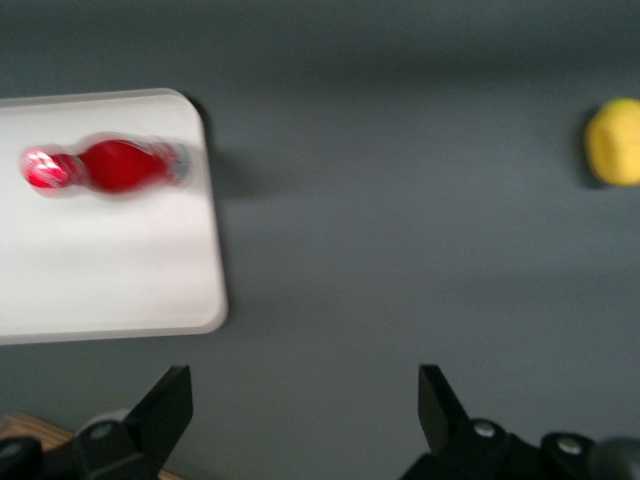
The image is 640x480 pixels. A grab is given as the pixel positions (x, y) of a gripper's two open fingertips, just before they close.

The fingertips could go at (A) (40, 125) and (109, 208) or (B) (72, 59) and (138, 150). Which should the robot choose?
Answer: A

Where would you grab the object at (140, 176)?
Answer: [[75, 216], [81, 125]]

